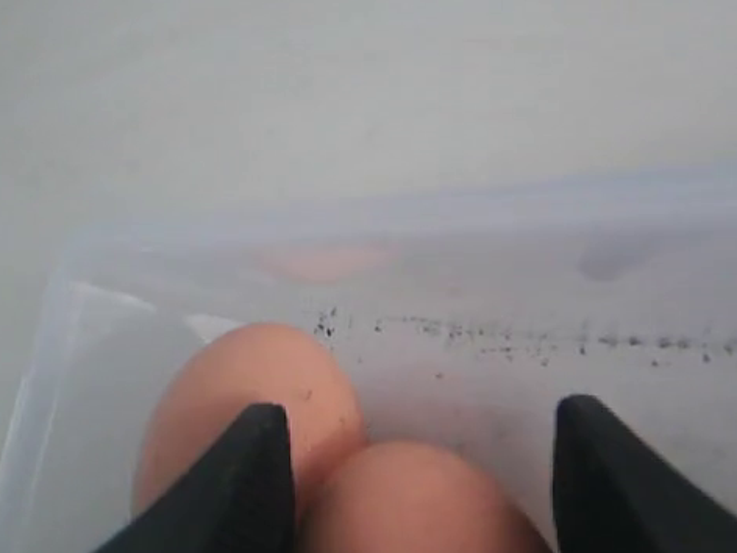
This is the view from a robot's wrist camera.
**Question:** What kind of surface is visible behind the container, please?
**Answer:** A plain, pale grey surface

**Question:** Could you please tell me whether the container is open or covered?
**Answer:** The container appears to be open at the top.

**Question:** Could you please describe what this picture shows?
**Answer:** A blurry close-up shows two brown eggs in a translucent plastic container with dark specks on its side, with two dark gripper fingers at the bottom of the view.

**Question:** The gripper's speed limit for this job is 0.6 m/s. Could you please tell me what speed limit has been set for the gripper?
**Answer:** The gripper's speed limit is set to 0.6 m/s.

**Question:** Looking at this photo, would you say the corner egg at <234, 391> is nearer to the camera than pixel <484, 225>?
**Answer:** Yes.

